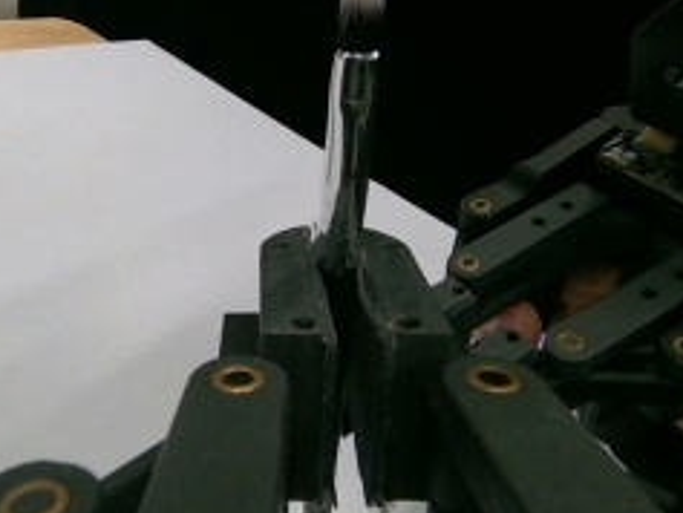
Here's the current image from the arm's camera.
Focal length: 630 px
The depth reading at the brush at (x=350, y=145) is 8.9 centimeters.
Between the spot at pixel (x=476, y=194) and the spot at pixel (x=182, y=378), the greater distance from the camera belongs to the spot at pixel (x=182, y=378).
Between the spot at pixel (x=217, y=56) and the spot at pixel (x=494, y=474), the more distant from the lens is the spot at pixel (x=217, y=56).
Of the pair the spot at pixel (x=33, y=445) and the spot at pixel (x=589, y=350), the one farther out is the spot at pixel (x=33, y=445).
